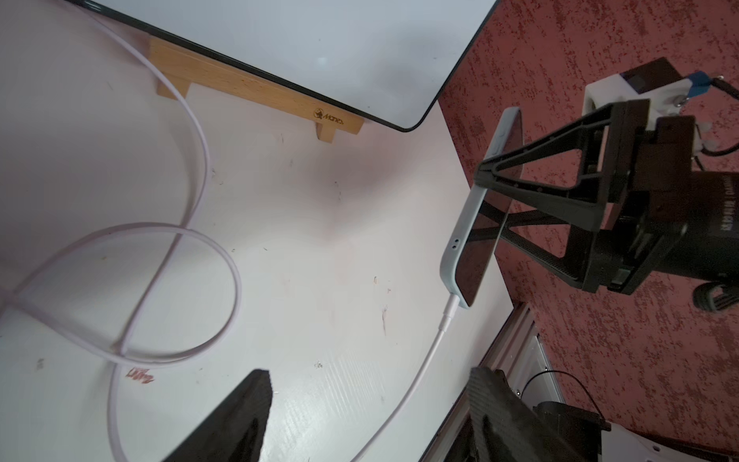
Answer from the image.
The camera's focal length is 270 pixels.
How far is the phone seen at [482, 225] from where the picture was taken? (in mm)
196 millimetres
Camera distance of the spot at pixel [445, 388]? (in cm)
37.5 centimetres
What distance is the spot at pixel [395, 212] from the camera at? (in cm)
39.1 centimetres
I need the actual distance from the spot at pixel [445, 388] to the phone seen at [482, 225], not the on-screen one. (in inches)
11.0 inches
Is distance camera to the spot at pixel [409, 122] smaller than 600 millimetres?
Yes
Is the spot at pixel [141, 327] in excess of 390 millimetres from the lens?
No
